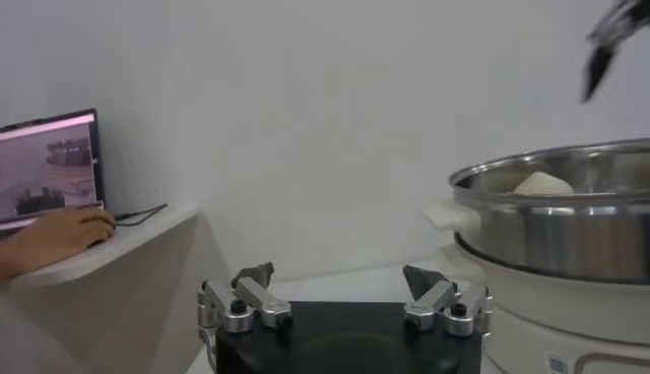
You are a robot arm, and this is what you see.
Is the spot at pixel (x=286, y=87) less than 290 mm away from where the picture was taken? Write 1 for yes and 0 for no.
0
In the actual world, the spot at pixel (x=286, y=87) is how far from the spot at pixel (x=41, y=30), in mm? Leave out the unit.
553
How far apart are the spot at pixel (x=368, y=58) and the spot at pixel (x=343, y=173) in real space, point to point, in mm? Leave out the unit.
234
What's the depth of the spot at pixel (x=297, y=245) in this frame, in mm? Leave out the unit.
747
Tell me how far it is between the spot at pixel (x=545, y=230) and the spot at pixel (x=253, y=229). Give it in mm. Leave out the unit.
586
